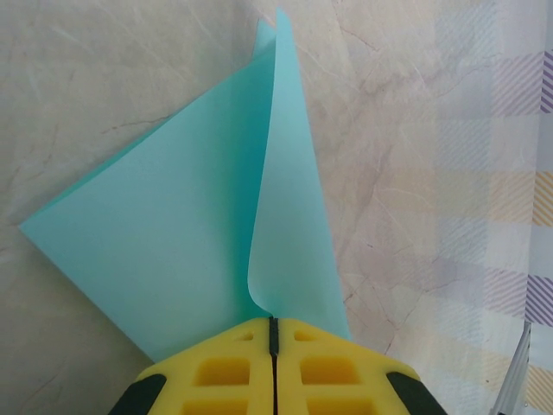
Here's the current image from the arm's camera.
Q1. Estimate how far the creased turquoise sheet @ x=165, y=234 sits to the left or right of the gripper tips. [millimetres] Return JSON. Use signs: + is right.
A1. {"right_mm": -24}

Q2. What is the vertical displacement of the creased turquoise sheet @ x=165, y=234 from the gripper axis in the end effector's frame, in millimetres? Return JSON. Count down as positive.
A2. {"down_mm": -35}

